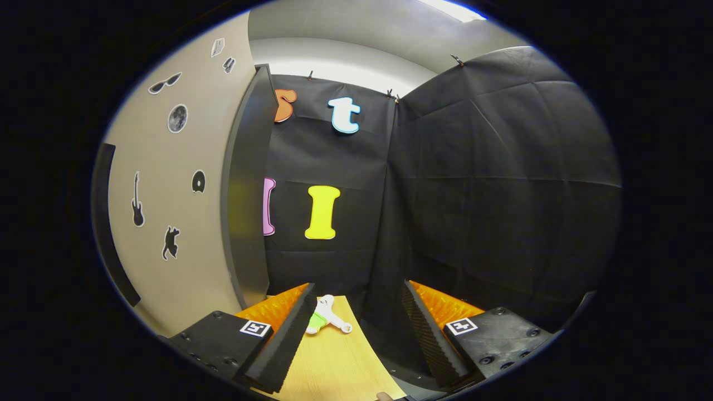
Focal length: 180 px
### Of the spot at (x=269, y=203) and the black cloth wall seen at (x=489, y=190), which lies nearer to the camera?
the black cloth wall seen at (x=489, y=190)

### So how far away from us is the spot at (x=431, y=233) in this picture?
272 millimetres

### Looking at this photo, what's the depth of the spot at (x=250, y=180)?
183 millimetres

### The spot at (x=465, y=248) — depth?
212 millimetres

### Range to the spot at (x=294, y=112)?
311 millimetres

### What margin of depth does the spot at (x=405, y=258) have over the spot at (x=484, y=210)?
133 millimetres

